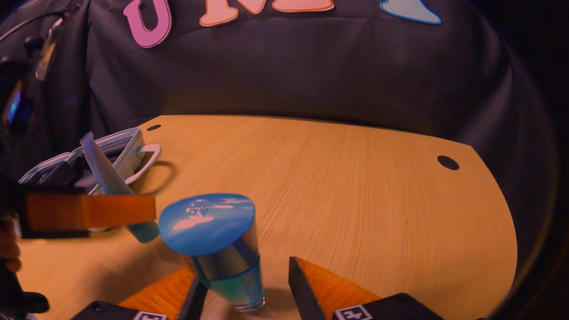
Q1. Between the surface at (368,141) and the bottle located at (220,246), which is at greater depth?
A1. surface at (368,141)

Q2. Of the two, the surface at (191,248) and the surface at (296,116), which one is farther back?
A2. surface at (296,116)

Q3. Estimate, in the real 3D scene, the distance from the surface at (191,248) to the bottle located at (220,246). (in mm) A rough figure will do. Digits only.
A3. 12

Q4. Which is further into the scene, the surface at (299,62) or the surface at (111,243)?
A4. surface at (299,62)

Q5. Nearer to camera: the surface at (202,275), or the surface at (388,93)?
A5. surface at (202,275)

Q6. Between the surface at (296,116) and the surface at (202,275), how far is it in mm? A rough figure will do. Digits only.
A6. 561

